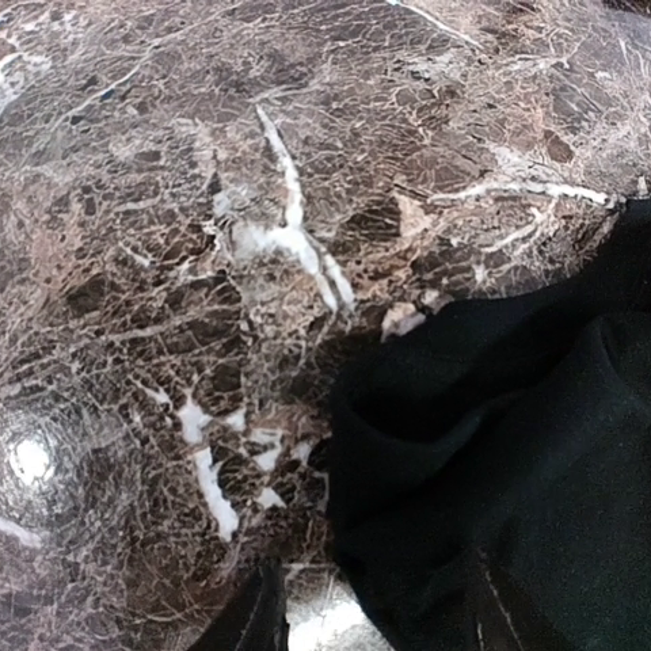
the black garment at (593, 437) from fingertips, gripper axes: 6.4 centimeters to the right / 0.7 centimeters up / 3.7 centimeters forward
